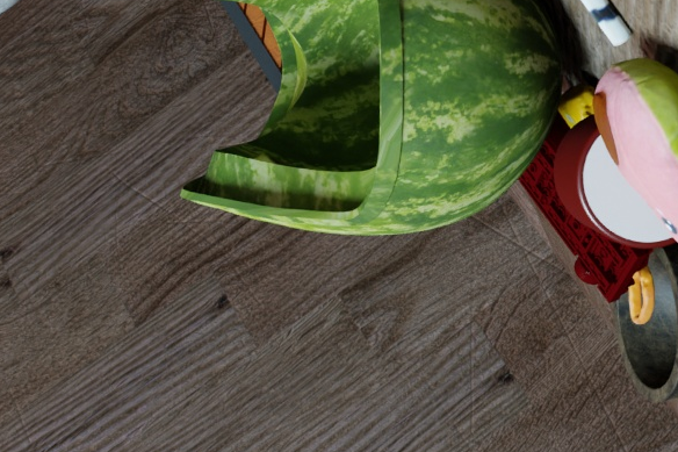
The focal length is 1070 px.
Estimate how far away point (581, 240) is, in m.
0.750
